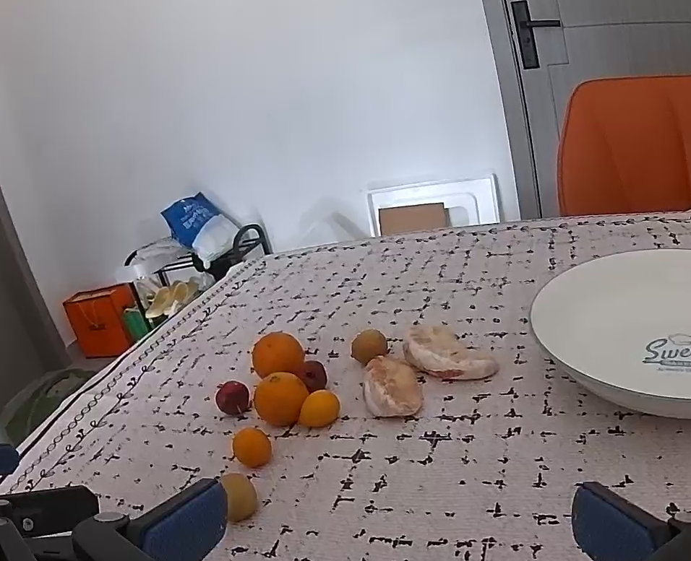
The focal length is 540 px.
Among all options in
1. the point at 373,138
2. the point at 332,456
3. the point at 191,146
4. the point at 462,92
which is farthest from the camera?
the point at 191,146

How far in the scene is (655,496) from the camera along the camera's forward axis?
21.5cm

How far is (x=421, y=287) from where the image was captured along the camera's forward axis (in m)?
0.513

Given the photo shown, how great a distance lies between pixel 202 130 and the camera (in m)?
2.114

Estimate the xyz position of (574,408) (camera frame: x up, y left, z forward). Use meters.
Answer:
(-0.074, -0.137, 0.296)

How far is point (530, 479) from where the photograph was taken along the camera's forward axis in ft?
0.830

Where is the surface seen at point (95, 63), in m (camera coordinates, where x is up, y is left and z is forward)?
(1.014, 1.139, 2.127)

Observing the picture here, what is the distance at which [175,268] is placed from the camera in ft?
7.467

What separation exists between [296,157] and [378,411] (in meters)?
1.803

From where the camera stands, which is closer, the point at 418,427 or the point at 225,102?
the point at 418,427

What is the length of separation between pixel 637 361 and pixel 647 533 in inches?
10.62

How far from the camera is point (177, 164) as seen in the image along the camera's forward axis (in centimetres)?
221.7

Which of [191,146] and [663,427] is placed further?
[191,146]

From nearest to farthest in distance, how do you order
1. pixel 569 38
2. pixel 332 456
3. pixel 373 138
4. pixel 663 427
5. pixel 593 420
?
pixel 663 427 → pixel 593 420 → pixel 332 456 → pixel 569 38 → pixel 373 138

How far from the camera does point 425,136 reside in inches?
72.63

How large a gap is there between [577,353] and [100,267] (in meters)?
2.680

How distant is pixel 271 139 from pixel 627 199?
1527 mm

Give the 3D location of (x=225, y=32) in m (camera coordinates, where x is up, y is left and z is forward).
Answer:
(0.971, 0.478, 1.910)

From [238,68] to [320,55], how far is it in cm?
34.1

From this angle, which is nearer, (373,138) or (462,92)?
(462,92)

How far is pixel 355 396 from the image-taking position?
37.5 cm

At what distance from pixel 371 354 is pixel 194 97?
1.956 meters

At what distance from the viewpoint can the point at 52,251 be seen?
2.659 metres
